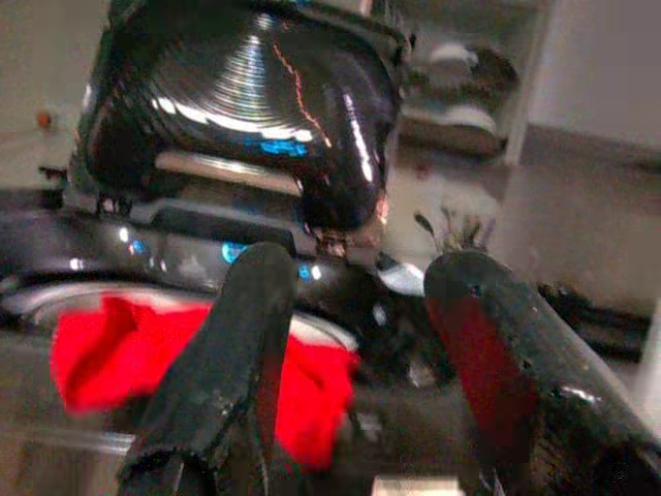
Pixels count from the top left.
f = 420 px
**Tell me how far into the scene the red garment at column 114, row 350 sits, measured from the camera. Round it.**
about 23 centimeters

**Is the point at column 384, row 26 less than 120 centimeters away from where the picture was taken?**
yes

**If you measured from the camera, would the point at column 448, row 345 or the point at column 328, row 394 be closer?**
the point at column 448, row 345

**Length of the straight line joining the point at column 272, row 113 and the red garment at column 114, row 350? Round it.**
about 44 centimeters

